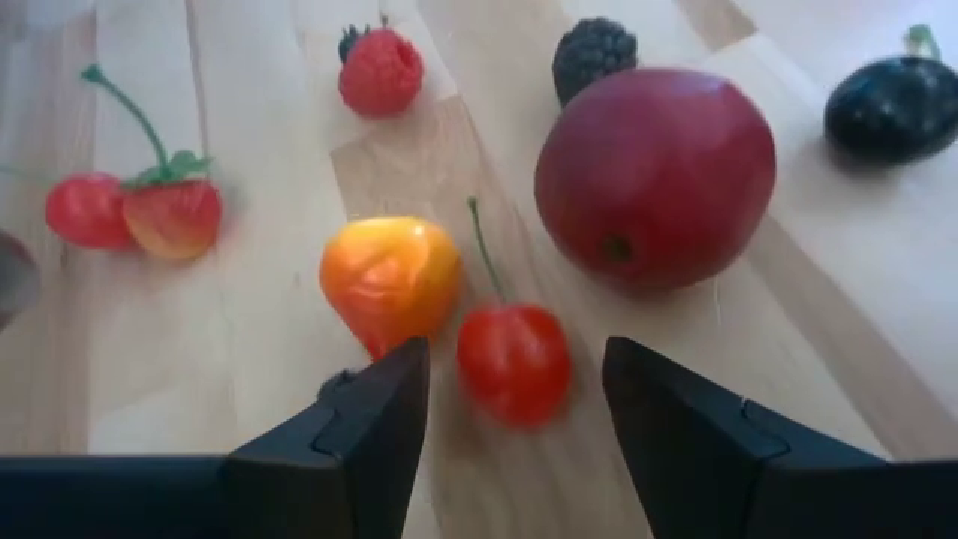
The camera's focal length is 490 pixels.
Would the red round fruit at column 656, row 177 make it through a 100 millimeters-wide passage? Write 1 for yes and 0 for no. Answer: 1
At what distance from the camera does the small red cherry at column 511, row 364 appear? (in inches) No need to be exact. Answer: It's roughly 4 inches from the lens.
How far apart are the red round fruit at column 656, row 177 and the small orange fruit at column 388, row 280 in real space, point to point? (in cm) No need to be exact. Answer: ~6 centimeters
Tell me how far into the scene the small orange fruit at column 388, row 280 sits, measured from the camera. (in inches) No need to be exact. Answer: Approximately 4 inches.
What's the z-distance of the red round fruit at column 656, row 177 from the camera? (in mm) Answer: I'd estimate 87 millimeters.
